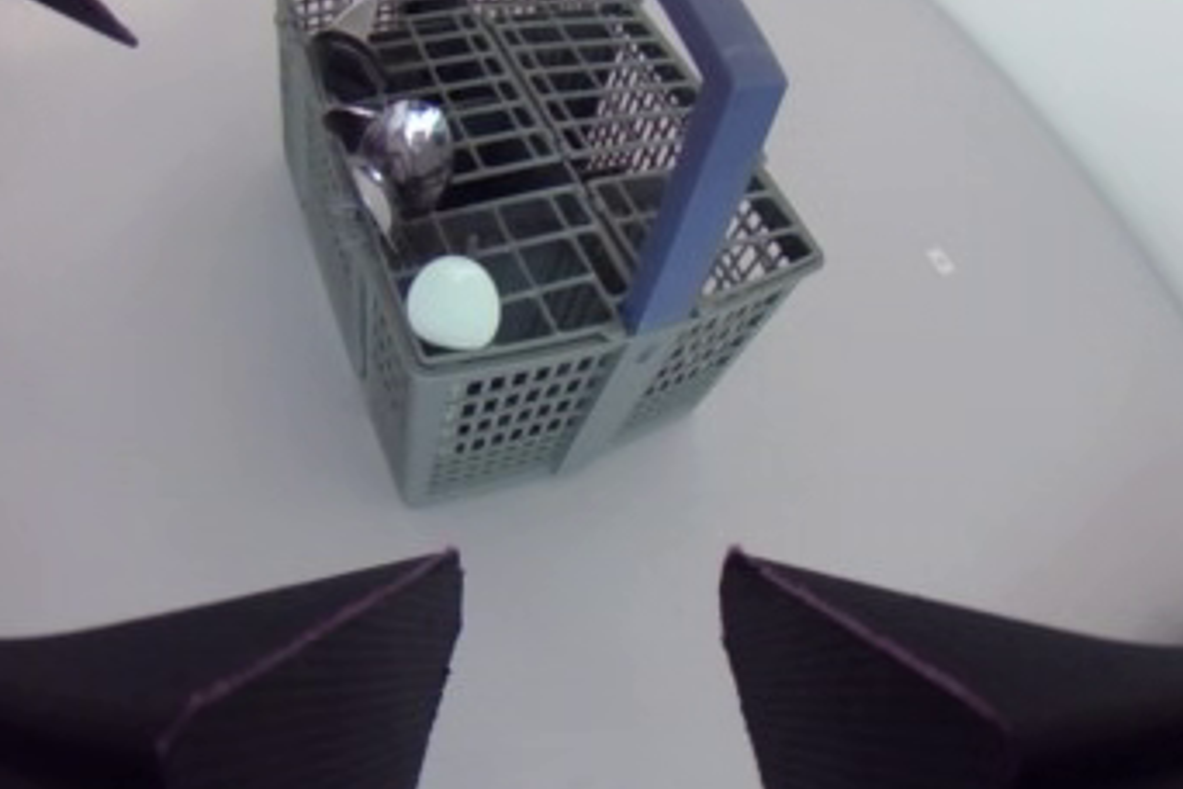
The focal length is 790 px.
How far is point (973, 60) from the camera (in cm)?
63.6
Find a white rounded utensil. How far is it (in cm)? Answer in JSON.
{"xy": [451, 302], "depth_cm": 19.3}
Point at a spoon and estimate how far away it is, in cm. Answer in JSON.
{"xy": [392, 136], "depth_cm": 21.1}
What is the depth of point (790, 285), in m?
0.268
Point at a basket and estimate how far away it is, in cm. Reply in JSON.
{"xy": [530, 195], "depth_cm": 24.5}
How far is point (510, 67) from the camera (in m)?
0.279
